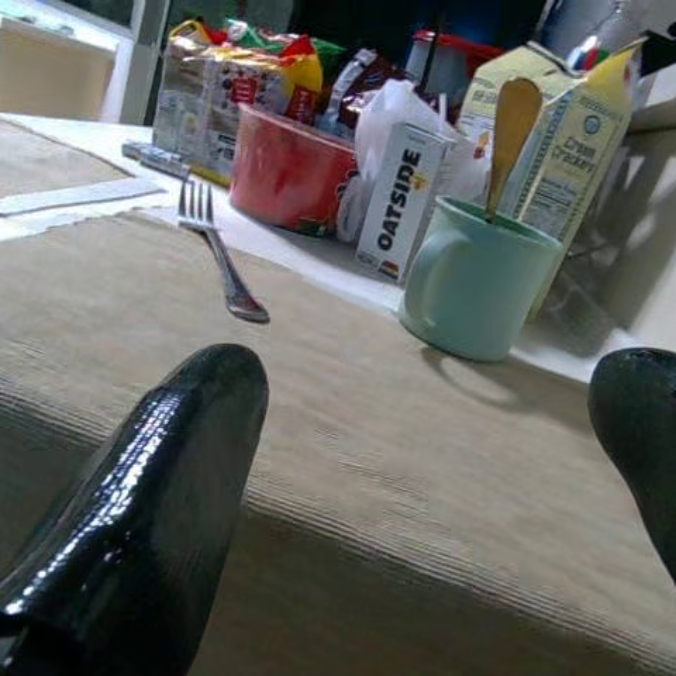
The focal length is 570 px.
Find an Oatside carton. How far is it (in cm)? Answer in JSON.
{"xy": [397, 217], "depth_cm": 45.2}
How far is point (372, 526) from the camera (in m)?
0.169
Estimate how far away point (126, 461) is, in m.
0.063
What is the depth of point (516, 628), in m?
0.160
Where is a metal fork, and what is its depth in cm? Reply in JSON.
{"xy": [196, 211], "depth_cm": 42.5}
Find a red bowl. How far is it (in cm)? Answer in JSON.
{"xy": [293, 169], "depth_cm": 47.0}
